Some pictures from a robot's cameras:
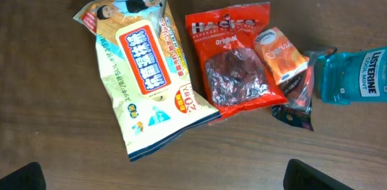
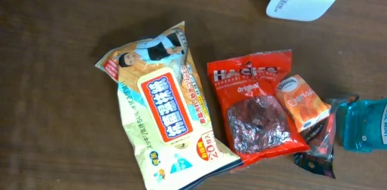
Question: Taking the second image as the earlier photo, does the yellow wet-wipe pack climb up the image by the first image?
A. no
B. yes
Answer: B

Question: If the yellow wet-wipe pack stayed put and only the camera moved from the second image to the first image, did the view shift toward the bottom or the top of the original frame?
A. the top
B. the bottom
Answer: B

